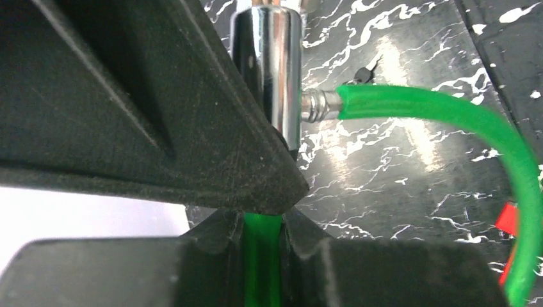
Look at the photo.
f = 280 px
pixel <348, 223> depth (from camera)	44.5 cm
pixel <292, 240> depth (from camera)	7.4 cm
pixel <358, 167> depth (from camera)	42.6 cm
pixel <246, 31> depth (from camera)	8.7 cm
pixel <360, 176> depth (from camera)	42.6 cm
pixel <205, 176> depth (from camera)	6.8 cm
